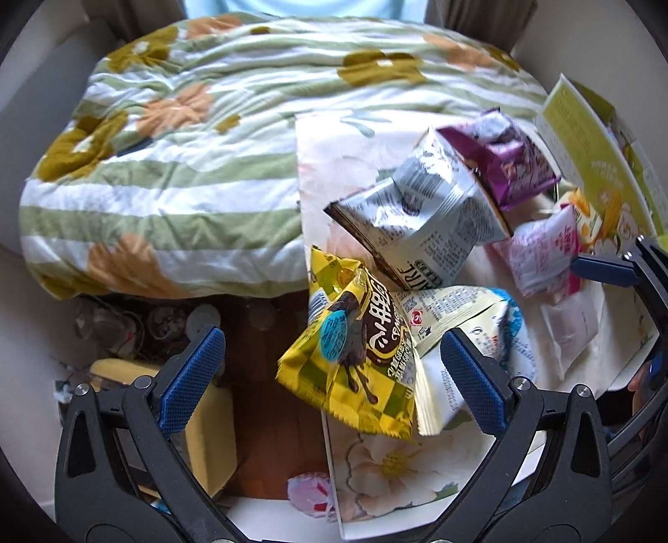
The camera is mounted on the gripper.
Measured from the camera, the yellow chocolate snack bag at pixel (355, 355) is 10.6 cm away.
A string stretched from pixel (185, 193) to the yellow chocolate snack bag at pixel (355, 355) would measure 50.5 cm.
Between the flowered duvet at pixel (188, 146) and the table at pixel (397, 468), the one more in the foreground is the table.
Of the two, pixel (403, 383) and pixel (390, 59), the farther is pixel (390, 59).
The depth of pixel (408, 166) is 18.1 cm.
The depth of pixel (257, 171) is 47.4 cm.
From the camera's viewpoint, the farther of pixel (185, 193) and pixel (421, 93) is pixel (421, 93).
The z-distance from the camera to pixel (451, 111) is 53.2 cm.
